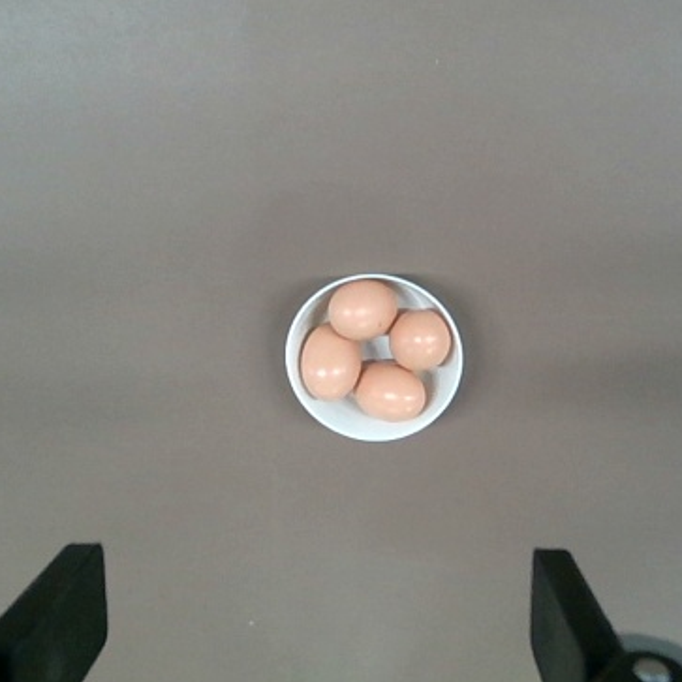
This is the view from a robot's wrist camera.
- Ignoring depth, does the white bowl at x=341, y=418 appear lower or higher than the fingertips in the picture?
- The white bowl at x=341, y=418 is higher in the picture.
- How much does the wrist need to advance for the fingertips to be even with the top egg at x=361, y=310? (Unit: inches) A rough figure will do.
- 12in along the approach axis.
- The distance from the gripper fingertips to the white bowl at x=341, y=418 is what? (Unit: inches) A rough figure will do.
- Approximately 14in.
